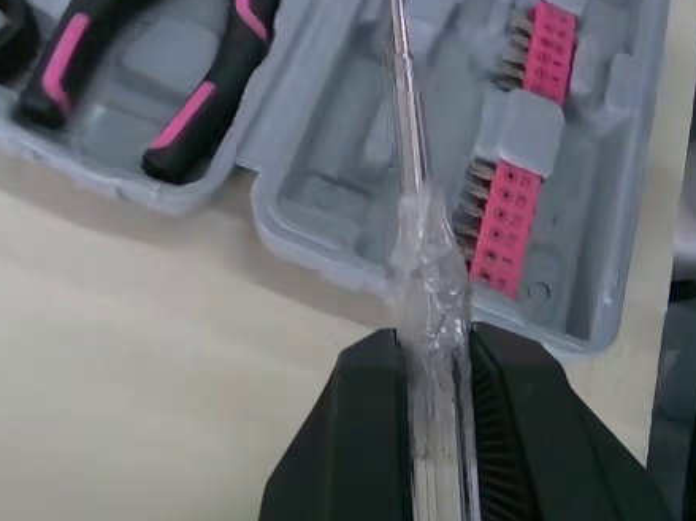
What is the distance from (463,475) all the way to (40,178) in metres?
0.17

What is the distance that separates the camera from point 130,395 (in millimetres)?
175

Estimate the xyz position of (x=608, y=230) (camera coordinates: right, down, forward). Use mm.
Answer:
(87, -10, 203)

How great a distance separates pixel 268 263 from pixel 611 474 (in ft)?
0.48

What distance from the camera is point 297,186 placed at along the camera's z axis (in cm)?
19.2

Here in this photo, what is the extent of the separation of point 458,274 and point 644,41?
0.20 metres

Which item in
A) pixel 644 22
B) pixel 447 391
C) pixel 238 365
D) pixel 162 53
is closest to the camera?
pixel 447 391

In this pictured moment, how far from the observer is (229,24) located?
204 millimetres

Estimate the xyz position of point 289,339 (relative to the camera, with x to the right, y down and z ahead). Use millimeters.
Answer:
(-18, 24, 188)

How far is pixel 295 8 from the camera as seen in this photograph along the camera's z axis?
8.33 inches

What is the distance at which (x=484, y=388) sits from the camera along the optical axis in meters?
0.08

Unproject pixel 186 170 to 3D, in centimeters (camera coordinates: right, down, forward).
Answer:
(-4.7, -2.6, 18.5)

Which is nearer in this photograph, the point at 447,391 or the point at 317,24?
the point at 447,391

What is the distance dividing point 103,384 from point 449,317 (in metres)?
0.12

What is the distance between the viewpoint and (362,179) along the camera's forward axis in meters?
0.20

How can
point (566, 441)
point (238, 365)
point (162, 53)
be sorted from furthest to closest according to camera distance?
point (162, 53) → point (238, 365) → point (566, 441)

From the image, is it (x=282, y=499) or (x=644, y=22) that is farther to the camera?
(x=644, y=22)

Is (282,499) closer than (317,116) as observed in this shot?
Yes

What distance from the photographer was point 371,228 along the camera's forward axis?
19.6 cm

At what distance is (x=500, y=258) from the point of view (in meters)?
0.19

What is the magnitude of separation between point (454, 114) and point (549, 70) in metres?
0.04

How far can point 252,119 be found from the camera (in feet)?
0.63

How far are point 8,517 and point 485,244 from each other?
0.15 meters
